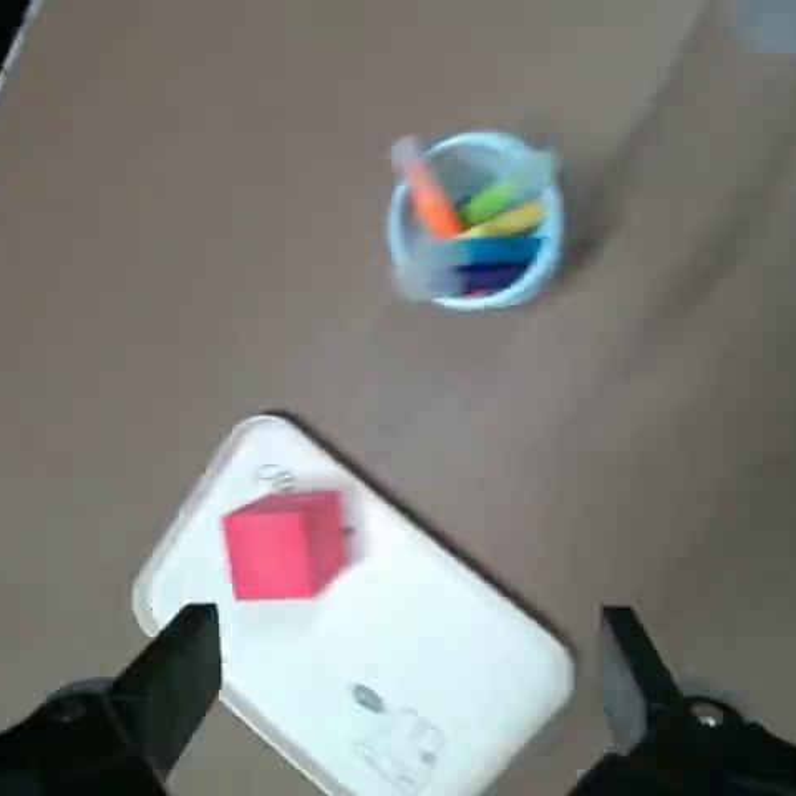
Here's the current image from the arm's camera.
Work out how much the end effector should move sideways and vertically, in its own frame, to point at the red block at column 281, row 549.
In the gripper's own frame, pointing the fingers straight at the red block at column 281, row 549 calls for a shift of 10.4 centimeters to the left and 7.4 centimeters down.
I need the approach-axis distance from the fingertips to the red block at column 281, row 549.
That'd be 25.1 centimeters.
